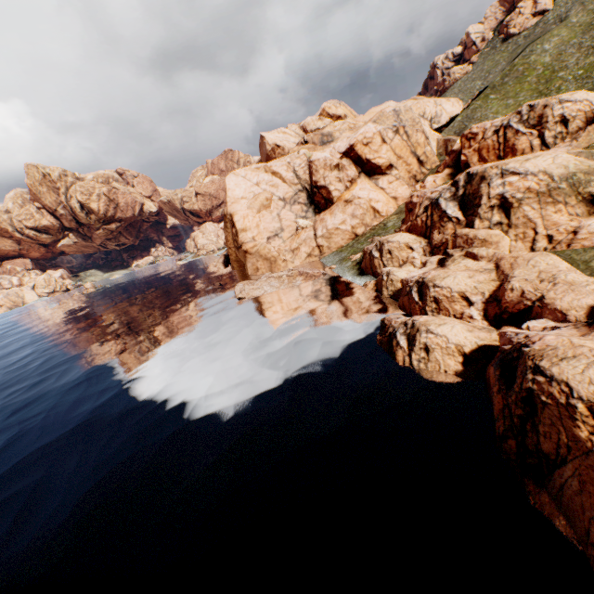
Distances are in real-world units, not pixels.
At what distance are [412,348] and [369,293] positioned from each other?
1361 cm

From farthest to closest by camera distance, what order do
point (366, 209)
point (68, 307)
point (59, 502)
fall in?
point (68, 307) > point (366, 209) > point (59, 502)

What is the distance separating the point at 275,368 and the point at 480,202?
21726 millimetres

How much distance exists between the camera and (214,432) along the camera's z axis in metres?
16.7

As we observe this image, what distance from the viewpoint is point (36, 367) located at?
36.1 m

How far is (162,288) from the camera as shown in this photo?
6675cm

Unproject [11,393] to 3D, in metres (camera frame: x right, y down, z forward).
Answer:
(-29.04, 9.77, 30.22)

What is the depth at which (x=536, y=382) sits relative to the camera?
33.3ft

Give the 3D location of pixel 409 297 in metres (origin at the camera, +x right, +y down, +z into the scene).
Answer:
(8.82, 0.04, 23.22)

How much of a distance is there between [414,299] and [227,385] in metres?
15.2

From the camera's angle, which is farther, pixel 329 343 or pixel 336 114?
pixel 336 114

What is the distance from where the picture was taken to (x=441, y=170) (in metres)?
57.3

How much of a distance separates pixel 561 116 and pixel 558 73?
117 feet

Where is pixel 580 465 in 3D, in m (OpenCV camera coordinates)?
(8.36, 4.97, 8.76)

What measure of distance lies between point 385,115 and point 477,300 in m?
54.3

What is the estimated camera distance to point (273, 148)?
69.8 meters

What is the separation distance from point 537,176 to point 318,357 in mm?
21709

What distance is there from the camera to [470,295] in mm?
19656

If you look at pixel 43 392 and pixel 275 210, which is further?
pixel 275 210

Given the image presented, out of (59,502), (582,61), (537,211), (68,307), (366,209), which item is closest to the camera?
(59,502)

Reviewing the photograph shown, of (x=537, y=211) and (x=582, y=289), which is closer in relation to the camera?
(x=582, y=289)

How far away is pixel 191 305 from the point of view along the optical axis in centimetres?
4512

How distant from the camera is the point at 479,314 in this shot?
18906mm
